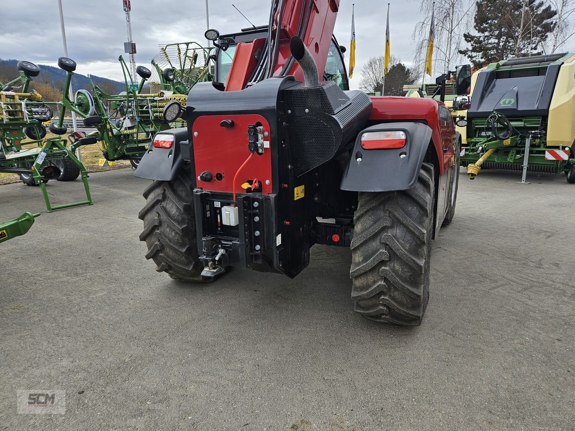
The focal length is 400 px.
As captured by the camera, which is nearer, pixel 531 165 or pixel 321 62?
pixel 321 62

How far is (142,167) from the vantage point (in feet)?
10.2

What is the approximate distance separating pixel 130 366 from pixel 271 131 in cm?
163

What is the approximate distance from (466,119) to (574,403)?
8291mm

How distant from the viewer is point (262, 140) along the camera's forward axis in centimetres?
243

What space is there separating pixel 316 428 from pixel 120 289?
2.28 meters

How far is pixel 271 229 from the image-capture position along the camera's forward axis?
250 centimetres

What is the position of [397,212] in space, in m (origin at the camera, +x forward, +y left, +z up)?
(2.46, -0.68, 0.02)

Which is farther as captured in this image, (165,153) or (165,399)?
(165,153)

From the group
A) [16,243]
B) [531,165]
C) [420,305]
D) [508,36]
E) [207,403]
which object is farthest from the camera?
[508,36]

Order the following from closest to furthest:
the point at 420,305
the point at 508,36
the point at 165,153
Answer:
the point at 420,305
the point at 165,153
the point at 508,36

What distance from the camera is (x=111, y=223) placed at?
18.7 feet

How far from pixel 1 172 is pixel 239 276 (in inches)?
244

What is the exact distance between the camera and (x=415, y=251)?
7.95ft

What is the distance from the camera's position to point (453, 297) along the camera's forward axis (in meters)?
3.21

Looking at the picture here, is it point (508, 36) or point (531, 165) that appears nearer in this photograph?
point (531, 165)

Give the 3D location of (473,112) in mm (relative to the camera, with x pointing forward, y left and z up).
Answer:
(9000, -4193, 2332)

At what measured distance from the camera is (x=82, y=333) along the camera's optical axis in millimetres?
2748

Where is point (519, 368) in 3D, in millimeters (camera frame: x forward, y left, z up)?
(2289, -1333, -877)

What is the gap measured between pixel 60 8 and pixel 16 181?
4799 mm

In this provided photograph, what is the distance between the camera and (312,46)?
9.93 feet

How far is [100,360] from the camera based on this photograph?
2434 millimetres

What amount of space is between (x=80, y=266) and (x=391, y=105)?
334 centimetres
